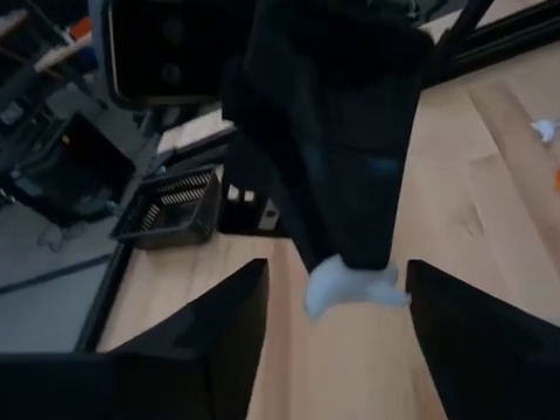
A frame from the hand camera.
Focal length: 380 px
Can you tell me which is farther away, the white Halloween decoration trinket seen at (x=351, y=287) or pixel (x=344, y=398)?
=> pixel (x=344, y=398)
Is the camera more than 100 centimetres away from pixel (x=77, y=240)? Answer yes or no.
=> yes
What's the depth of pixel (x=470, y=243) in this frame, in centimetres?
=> 34.5 centimetres
